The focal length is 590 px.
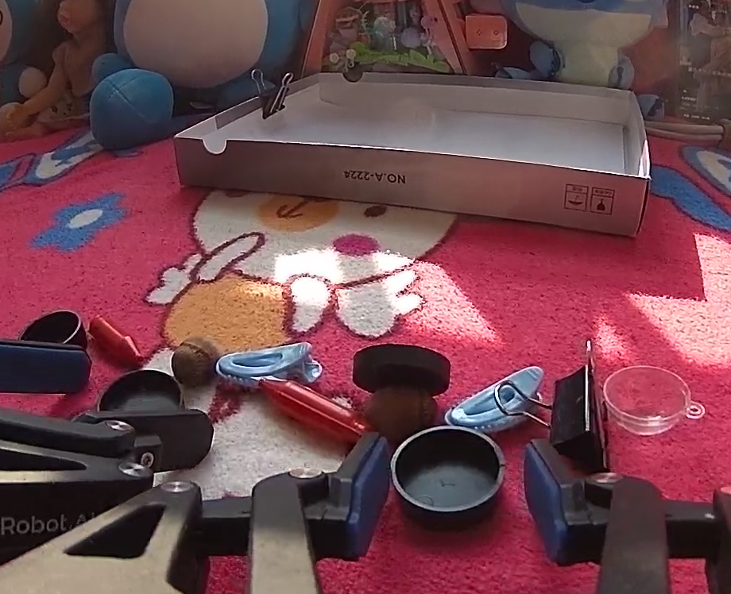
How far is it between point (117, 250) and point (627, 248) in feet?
0.94

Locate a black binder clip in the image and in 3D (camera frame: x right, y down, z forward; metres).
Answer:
[572, 407], at (0.065, 0.035, 0.177)

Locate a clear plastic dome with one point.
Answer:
(647, 396)

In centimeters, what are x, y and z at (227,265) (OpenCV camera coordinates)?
(-7.1, -1.6, 29.8)

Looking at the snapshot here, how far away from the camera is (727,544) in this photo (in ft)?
0.22

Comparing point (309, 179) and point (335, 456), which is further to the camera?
point (309, 179)

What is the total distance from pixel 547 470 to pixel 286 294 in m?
0.18

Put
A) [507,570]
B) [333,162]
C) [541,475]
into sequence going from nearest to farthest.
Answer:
1. [541,475]
2. [507,570]
3. [333,162]

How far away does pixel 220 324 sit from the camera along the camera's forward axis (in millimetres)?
256

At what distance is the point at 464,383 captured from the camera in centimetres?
21.7

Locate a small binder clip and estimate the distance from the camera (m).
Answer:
(276, 98), 0.478 m

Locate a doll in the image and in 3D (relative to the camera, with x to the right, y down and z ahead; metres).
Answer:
[65,37], at (-0.368, -0.302, 0.591)

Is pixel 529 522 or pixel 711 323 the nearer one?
pixel 529 522

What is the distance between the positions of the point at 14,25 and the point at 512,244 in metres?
0.66

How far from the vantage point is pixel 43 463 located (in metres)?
0.11

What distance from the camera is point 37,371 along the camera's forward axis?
0.20 metres

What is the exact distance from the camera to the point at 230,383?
22.0cm

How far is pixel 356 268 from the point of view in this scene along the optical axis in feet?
0.94

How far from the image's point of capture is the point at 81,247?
1.107 feet

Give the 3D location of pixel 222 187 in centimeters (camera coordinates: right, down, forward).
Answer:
(-9.7, -7.2, 38.3)

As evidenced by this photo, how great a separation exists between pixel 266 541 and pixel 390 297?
193 mm
